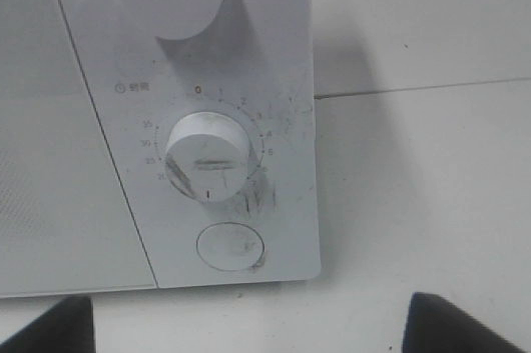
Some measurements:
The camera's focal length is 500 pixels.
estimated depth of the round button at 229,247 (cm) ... 26.1
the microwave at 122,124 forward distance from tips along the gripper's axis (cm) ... 11.6
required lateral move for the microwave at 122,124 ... left
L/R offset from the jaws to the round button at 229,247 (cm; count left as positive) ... 0.7
